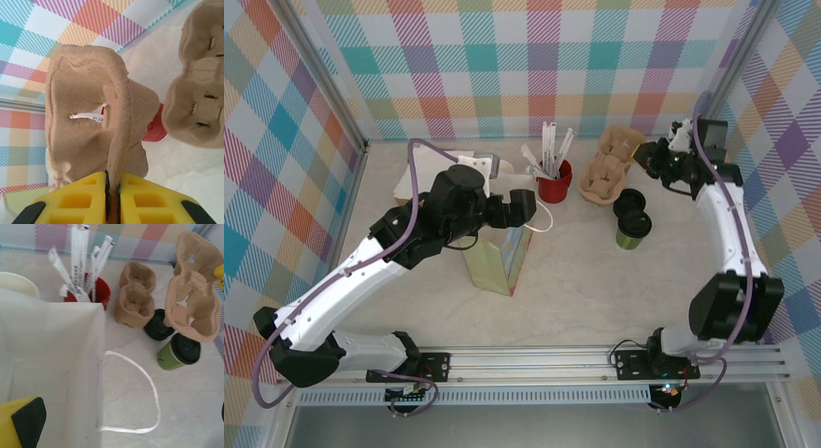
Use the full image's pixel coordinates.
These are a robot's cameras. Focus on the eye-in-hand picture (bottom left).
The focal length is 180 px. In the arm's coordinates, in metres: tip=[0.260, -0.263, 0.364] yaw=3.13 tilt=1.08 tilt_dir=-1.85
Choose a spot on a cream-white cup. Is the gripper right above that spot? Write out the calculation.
Cream-white cup: at (9, 282)
Where the gripper would land: (54, 440)
Offset right in the image ≈ -0.132 m
Offset up in the image ≈ 0.213 m
Image right, in the arm's axes = (cos(yaw), sin(yaw)) = (cos(3.13), sin(3.13)) = (-1.000, 0.012)
Image up, in the arm's axes = (-sin(yaw), cos(yaw)) = (-0.012, -1.000)
Move = offset right * image right + offset up * image up = -0.132 * (-1.000, 0.012) + 0.213 * (-0.012, -1.000) = (0.129, -0.215) m
Target = tip + move = (0.260, -0.263) + (0.129, -0.215) = (0.389, -0.478) m
Distance to move = sqrt(0.129^2 + (-0.215)^2) = 0.251 m
Lined up (within 0.02 m)? 0.251 >= 0.02, so no
